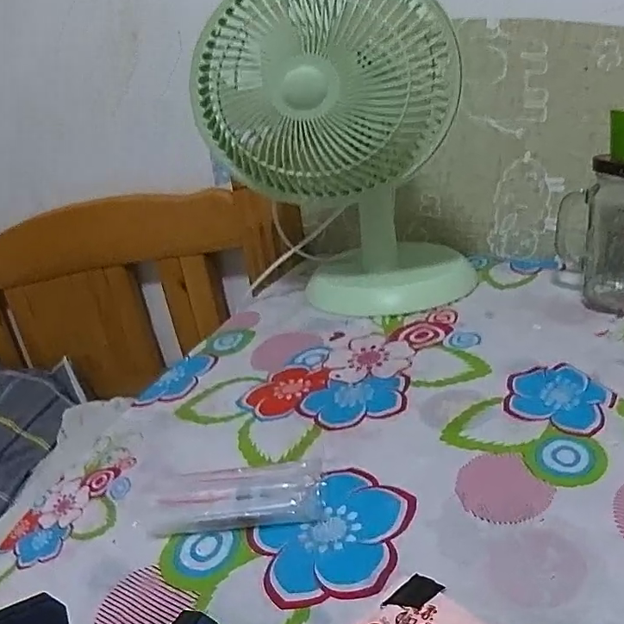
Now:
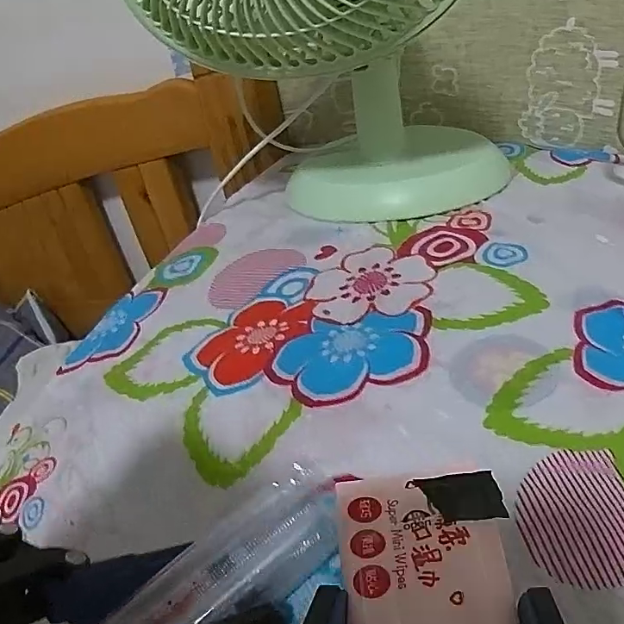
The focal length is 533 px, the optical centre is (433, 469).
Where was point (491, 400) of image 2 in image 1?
[445, 426]
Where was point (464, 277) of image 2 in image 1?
[434, 355]
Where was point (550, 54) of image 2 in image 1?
[511, 183]
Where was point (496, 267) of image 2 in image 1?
[457, 348]
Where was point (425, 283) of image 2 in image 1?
[407, 358]
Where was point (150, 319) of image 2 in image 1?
[206, 375]
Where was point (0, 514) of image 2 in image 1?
[89, 489]
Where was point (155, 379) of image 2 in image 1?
[215, 413]
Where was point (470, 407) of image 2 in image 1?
[431, 430]
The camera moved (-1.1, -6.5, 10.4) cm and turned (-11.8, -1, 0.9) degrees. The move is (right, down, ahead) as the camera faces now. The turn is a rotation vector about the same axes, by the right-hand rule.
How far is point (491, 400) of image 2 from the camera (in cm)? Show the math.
Match in image 1: (445, 426)
Lens distortion: small
Corrected for the turn = (445, 426) rotated by (11.8, 1, -0.9) degrees = (453, 312)
Parallax in y = 312 − 400 = -88 px
Pixels from centre = 312 − 469 = -157 px
Depth = (focal length × move down − pixels from centre × move ahead) / parallax = (533 × (-6.5) − (-157) × 10.4) / (-88) = (-3464.5 − (-1632.8)) / (-88) = -1831.7 / (-88) = 20.8 cm
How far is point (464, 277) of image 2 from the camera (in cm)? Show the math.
Match in image 1: (434, 355)
Lens distortion: too large to triangulate
Depth ≈ 26.9 cm
